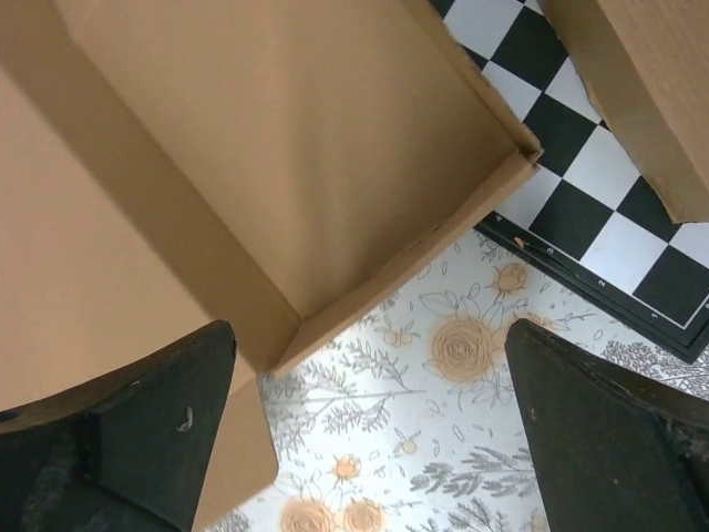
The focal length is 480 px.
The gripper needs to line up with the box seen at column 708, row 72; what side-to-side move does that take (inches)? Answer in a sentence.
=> The off-center distance of the box seen at column 708, row 72 from the gripper centerline is 6.1 in right.
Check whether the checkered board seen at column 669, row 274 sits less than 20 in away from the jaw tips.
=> yes
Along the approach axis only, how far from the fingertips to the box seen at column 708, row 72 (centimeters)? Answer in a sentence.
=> Ignoring sideways offset, the box seen at column 708, row 72 is ahead of the fingertips along the gripper's axis by 12.7 cm.
